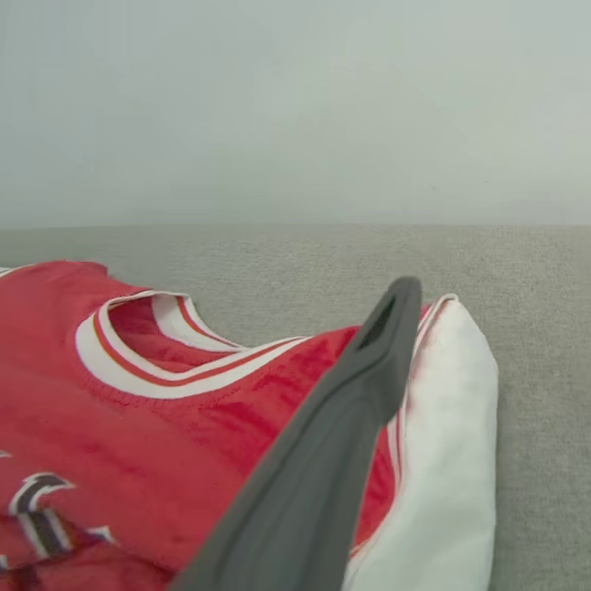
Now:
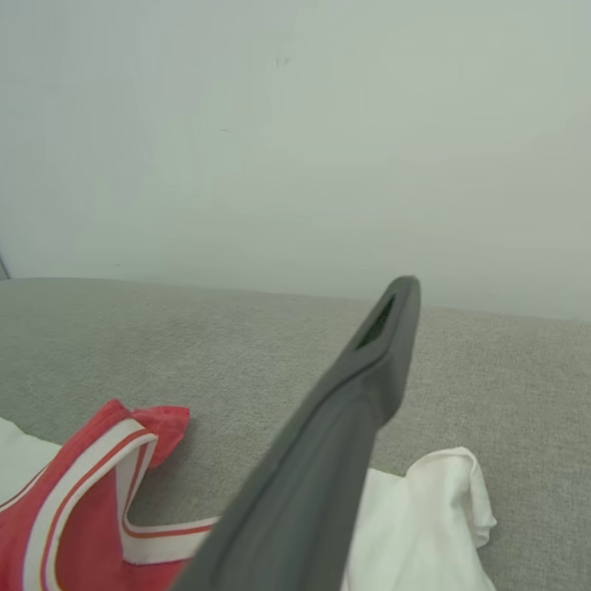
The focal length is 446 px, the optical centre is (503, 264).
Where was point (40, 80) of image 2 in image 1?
out of view
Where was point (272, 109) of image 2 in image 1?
[103, 0]
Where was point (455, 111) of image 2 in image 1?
out of view
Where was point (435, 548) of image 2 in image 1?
hidden
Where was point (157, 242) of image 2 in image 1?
[5, 185]
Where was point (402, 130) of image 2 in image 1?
[268, 14]
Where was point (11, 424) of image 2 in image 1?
out of view
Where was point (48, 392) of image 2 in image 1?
out of view
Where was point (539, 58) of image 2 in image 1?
out of view
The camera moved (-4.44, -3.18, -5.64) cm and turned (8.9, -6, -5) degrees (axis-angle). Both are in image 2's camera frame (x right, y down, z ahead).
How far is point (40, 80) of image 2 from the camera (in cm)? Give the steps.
Same point in image 1: out of view, so can't triangulate
Depth ≈ 62.5 cm
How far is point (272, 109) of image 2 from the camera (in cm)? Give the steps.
Same point in image 1: (103, 0)
Lens distortion: too large to triangulate
Depth ≈ 59.4 cm
